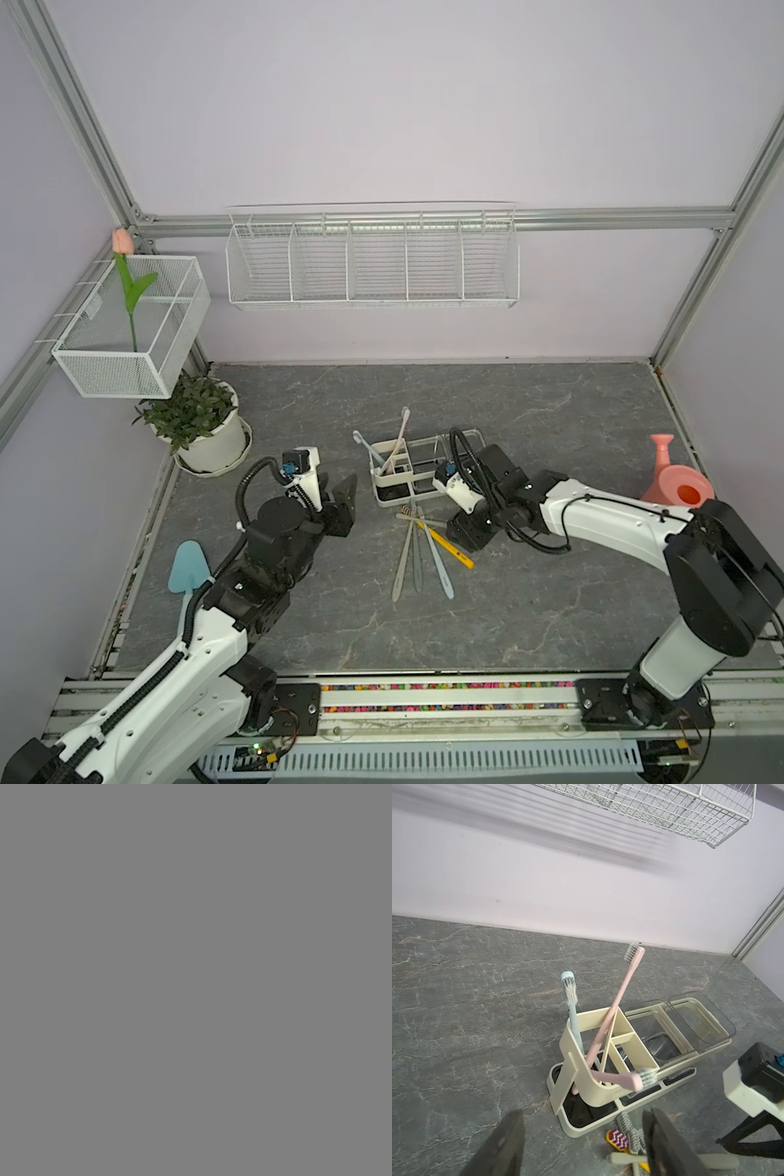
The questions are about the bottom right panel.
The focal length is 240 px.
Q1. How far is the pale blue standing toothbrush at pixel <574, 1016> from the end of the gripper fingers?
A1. 12.1 cm.

